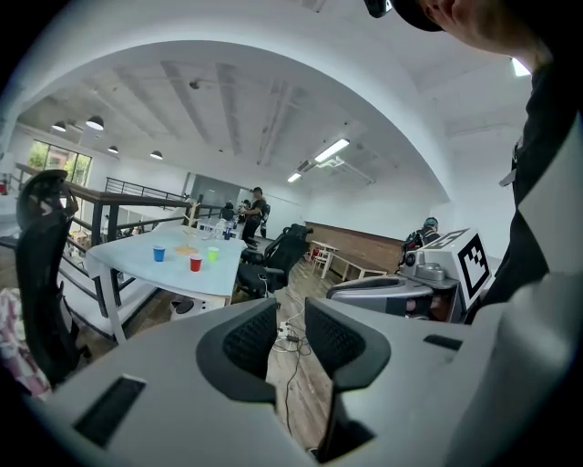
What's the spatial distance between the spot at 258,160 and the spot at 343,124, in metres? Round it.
About 4.27 m.
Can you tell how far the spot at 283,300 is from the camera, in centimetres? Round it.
About 208 cm.
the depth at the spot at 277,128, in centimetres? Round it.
About 319 cm.
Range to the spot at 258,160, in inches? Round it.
About 227 in.
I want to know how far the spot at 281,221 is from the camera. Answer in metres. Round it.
About 6.56 m.
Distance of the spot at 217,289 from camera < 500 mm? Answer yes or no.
No.
